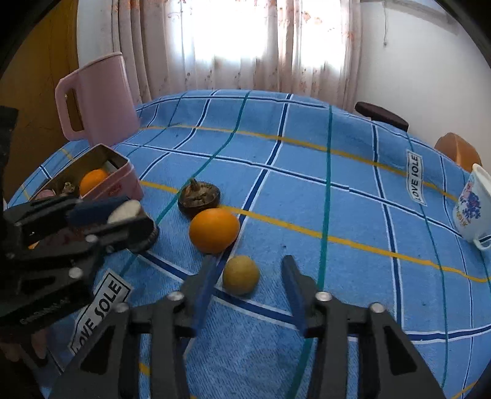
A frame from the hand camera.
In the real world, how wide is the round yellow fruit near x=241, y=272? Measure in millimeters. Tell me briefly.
A grasp on the round yellow fruit near x=241, y=272 requires a jaw opening of about 25mm.
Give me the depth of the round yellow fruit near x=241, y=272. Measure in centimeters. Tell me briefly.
Relative to the camera, the round yellow fruit near x=241, y=272 sits at a depth of 11.8cm.
